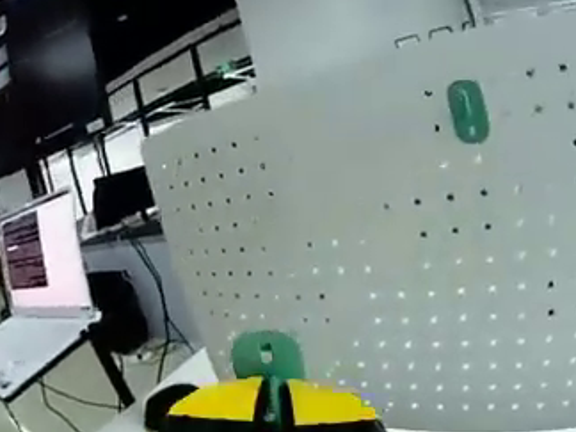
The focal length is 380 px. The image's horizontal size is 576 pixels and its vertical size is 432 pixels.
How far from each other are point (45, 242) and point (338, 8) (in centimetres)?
261.0

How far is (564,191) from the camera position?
0.701 ft

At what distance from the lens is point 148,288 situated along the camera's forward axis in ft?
8.053

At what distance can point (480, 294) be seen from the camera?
268 mm

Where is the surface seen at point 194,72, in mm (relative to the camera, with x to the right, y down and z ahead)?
(-1070, -1667, 4038)

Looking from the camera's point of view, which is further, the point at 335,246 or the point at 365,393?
the point at 365,393

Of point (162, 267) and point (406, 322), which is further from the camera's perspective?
point (162, 267)

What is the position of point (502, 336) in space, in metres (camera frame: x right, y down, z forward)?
(0.179, 0.101, 0.266)

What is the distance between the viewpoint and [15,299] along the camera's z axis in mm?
704

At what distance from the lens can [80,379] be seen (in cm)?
208.0

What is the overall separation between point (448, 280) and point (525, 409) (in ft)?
0.538

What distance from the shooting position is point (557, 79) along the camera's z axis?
0.194m

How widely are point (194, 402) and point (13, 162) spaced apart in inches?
25.45

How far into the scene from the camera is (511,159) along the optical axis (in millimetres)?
229

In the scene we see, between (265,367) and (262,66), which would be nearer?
(265,367)

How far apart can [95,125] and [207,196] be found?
0.259 meters

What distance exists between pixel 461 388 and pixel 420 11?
8.659ft

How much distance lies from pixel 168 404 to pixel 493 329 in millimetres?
444

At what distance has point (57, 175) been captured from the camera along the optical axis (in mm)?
5695

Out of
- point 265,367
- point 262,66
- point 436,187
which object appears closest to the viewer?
point 265,367

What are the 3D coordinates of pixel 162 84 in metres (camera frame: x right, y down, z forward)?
(-1.558, -1.644, 4.320)

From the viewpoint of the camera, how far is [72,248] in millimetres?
611

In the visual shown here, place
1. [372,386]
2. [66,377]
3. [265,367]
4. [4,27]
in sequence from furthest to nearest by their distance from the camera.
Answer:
[66,377] → [4,27] → [372,386] → [265,367]
